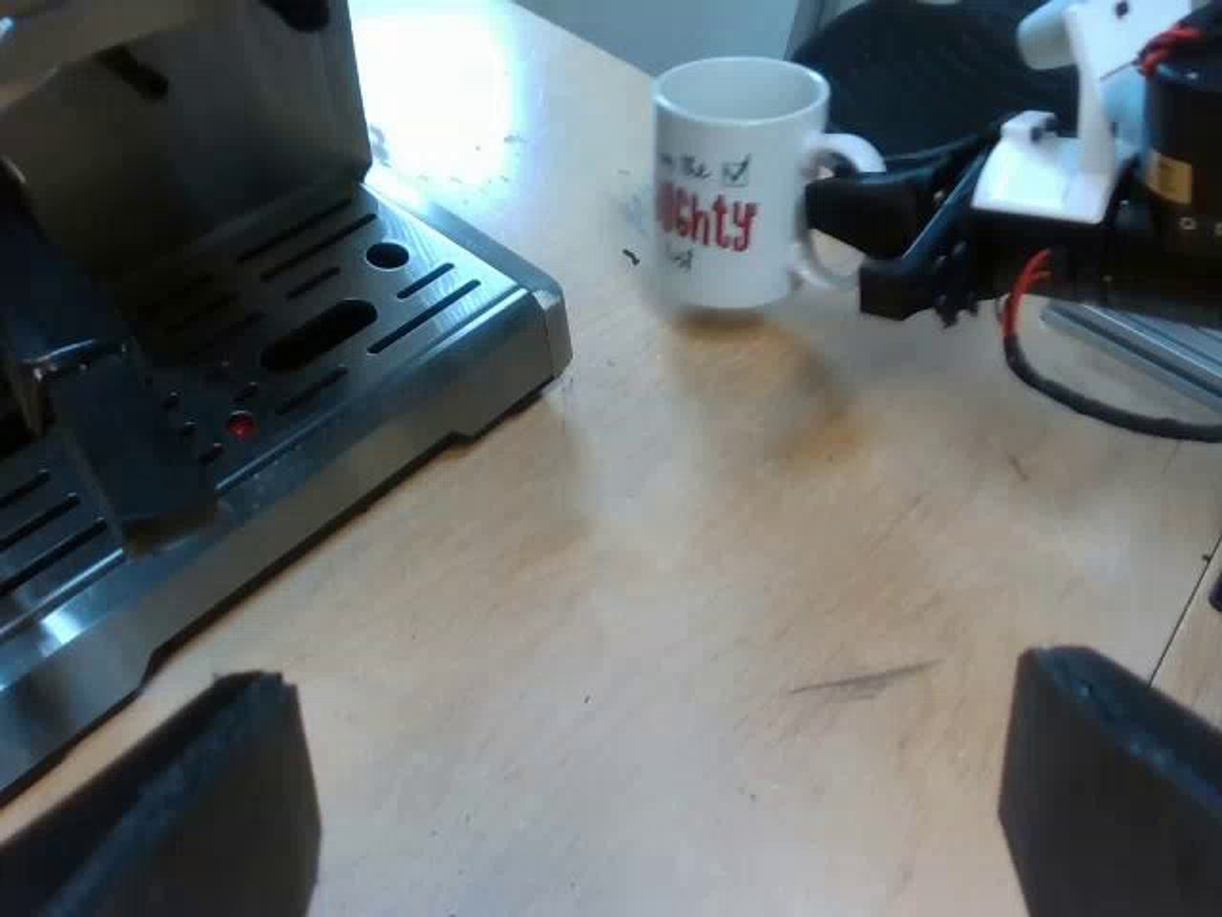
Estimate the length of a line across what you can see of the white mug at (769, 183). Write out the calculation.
Real span ~ 11.4 cm
Edge pixels: (767, 59), (771, 299)
Span in the image = sqrt((771 - 767)**2 + (299 - 59)**2) = 240 px
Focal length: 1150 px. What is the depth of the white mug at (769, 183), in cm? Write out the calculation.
Depth = focal length * real span / span in the image = 1150 * 11.4 / 240 = 54.6 cm
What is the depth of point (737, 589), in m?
0.489
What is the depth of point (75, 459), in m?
0.252
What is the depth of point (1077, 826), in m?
0.104
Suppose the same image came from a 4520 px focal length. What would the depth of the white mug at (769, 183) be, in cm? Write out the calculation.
Depth = focal length * real span / span in the image = 4520 * 11.4 / 240 = 214.7 cm
